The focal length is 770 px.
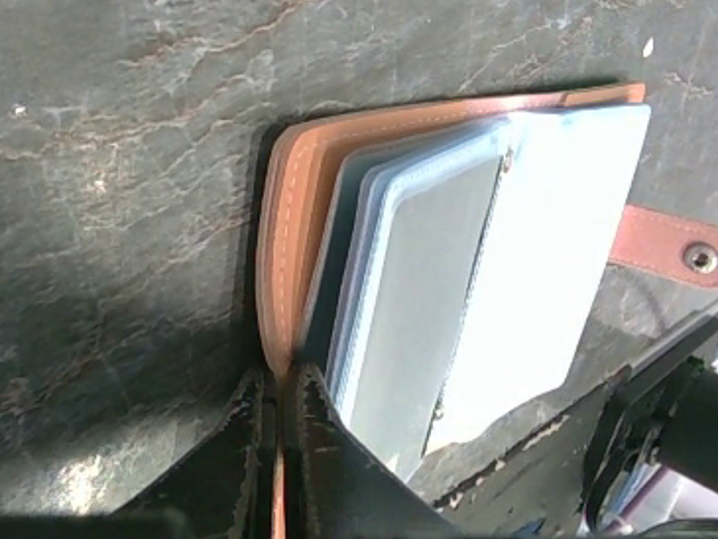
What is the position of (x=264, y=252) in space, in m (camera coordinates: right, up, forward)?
(-0.016, 0.003, 0.132)

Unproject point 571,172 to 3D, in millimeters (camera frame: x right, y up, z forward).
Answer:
(56, 26, 212)

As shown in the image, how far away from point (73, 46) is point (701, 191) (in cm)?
34.5

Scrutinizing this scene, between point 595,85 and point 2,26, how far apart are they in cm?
17.9

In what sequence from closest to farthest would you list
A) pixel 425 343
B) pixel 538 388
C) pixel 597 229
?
pixel 425 343
pixel 597 229
pixel 538 388

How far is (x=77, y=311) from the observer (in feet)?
0.36

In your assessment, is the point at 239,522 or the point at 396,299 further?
the point at 396,299

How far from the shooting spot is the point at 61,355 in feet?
0.36

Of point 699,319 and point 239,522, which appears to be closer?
point 239,522

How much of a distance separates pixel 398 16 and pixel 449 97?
0.03 m

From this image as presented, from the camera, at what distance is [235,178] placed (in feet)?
0.41

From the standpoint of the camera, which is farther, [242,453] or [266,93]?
[266,93]

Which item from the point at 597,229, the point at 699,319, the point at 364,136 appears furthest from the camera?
the point at 699,319

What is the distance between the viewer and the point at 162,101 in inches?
4.19

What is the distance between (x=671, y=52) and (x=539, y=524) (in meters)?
0.23

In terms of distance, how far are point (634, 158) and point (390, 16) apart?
4.95 inches

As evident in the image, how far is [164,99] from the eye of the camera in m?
0.11

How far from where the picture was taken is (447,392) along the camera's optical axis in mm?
209

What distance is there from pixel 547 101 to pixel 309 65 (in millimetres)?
91

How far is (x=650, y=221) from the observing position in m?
0.26

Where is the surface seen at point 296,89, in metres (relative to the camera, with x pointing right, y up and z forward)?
(-0.011, 0.030, 0.127)

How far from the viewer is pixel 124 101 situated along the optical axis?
101mm

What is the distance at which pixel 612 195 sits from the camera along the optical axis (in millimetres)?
240
